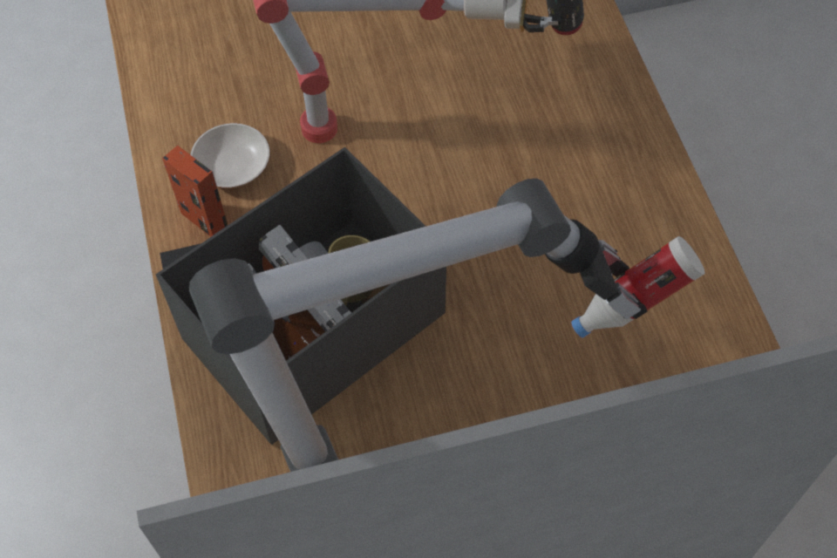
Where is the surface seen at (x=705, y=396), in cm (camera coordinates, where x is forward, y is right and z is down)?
(147.7, 37.1, 15.1)

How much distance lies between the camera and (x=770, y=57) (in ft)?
10.319

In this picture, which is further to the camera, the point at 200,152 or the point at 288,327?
the point at 200,152

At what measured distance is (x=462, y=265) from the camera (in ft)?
6.736

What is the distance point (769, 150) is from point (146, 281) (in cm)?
163.0

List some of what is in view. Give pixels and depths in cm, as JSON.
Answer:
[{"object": "box", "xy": [195, 191], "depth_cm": 196.6}, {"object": "bottle", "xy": [646, 284], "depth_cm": 164.0}]

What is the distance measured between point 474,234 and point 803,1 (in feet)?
7.283

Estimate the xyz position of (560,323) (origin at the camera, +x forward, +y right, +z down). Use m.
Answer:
(1.992, 0.247, 0.077)

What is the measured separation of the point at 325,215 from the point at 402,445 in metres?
0.711

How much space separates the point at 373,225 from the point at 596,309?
0.499 metres

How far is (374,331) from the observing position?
1.851m

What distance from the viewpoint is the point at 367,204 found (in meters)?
1.979

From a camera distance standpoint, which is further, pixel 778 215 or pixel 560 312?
pixel 778 215

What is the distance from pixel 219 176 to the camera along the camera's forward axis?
7.062ft

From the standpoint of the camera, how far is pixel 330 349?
1.780 metres

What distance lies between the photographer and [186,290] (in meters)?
1.878

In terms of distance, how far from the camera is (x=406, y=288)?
5.969 feet
